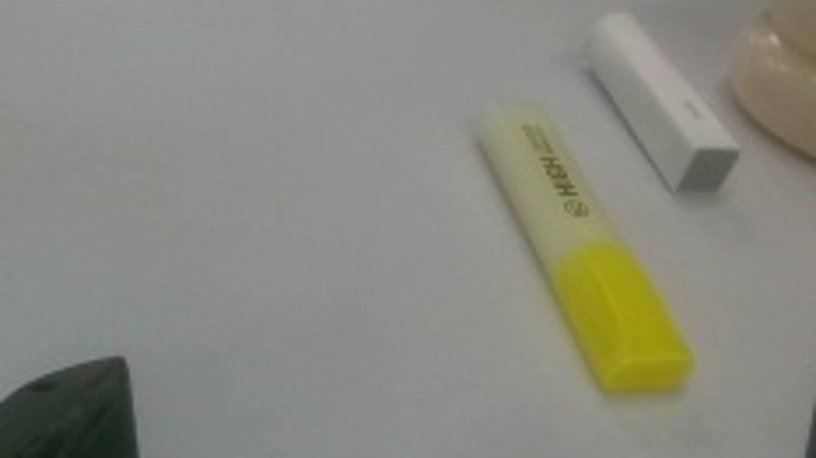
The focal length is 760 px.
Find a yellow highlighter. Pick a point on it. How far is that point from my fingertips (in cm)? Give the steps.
Where the fingertips would meet: at (460, 393), depth: about 11.4 cm
Yellow highlighter: at (614, 309), depth: about 19.1 cm
Forward = object depth - fingertip depth = 19.1 - 11.4 = 7.7 cm
Right of the fingertips: about 4.5 cm
Down from the fingertips: about -1.6 cm
Total distance = sqrt(forward^2 + right^2 + down^2) = sqrt(7.7^2 + 4.5^2 + (-1.6)^2) = 9.1 cm
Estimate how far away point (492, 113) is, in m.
0.251
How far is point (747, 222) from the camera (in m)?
0.255
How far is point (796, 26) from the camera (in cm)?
27.5
